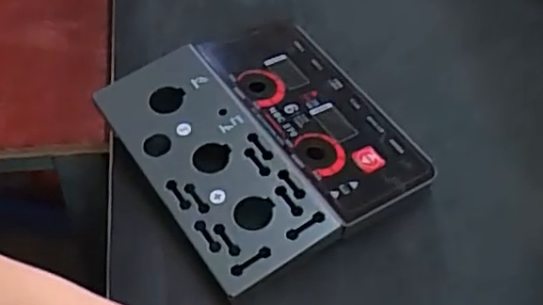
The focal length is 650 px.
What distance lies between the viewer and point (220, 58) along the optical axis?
1.371ft

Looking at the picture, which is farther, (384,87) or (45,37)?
(45,37)

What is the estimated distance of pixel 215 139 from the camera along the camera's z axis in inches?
14.75

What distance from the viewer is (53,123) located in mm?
459

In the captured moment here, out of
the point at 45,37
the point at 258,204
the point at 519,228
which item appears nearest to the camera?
the point at 258,204

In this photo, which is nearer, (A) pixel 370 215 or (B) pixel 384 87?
(A) pixel 370 215

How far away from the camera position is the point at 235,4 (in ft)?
1.553

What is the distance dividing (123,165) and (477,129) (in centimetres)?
23.5

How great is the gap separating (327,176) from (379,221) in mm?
39

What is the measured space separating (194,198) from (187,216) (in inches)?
0.47

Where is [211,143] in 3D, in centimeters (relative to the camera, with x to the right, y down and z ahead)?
(-3.5, -0.5, 37.3)

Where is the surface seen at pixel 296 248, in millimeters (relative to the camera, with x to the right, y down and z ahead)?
(13, 50, 335)

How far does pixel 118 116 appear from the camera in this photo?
0.386 metres

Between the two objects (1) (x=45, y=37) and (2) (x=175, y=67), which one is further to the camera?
(1) (x=45, y=37)

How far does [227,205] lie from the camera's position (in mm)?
349

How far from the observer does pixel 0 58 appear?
50.2 cm

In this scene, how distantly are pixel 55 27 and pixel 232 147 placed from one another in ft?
0.783

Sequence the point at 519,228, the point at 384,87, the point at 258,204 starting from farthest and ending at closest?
the point at 384,87
the point at 519,228
the point at 258,204

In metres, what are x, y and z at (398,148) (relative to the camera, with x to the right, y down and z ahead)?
(0.076, -0.003, 0.392)

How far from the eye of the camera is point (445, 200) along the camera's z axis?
1.278 feet

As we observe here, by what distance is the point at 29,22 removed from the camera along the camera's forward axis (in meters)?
0.527

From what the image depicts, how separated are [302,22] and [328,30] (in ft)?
0.074

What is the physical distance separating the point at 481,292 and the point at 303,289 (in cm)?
10.0
